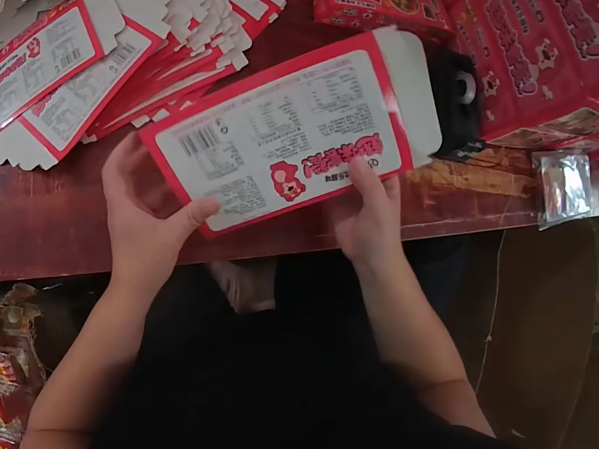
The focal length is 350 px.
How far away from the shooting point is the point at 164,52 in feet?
1.276

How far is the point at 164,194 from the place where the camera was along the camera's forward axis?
0.322m

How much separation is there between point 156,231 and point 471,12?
0.519m

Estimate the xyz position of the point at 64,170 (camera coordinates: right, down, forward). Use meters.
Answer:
(-0.300, -0.078, 0.382)

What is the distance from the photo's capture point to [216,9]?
411mm

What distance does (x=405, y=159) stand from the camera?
291 mm

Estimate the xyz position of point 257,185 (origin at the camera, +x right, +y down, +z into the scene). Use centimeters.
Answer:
(-3.6, -3.3, 29.9)

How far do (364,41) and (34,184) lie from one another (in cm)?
42.8

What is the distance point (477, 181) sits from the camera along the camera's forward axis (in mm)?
510

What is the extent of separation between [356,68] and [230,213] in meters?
0.168

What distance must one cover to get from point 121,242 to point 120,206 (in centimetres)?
3.2

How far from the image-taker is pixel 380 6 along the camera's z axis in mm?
428

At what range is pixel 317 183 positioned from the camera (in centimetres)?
30.1

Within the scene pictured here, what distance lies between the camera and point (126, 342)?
289 mm

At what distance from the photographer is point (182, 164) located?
0.938 ft

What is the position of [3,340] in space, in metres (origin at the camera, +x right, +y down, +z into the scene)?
(-0.586, 0.236, 0.499)

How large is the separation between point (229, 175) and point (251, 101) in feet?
0.226
